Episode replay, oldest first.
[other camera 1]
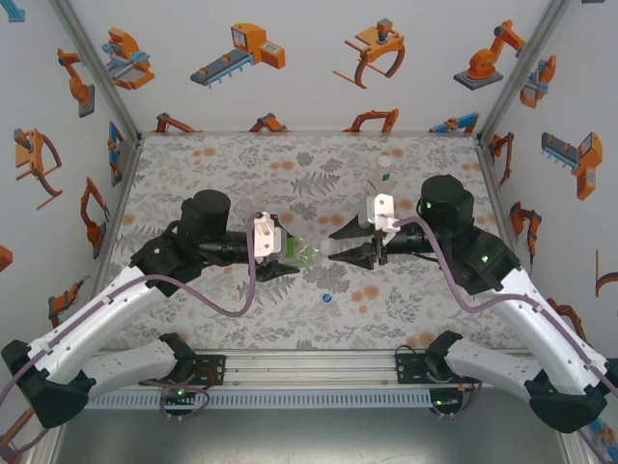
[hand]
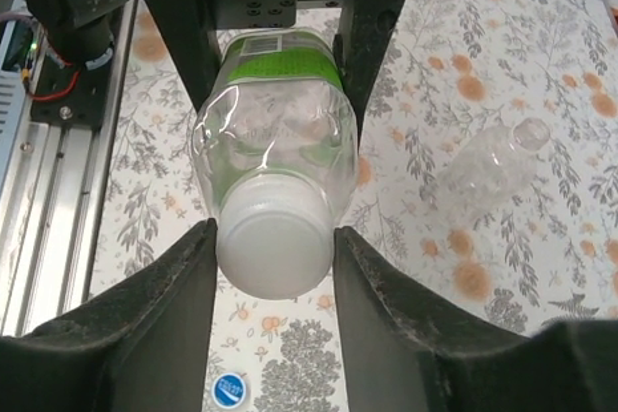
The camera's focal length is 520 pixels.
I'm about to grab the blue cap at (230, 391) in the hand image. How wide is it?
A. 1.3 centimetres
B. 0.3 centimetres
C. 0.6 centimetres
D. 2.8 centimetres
D.

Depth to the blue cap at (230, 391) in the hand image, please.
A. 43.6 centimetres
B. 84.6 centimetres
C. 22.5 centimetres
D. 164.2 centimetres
A.

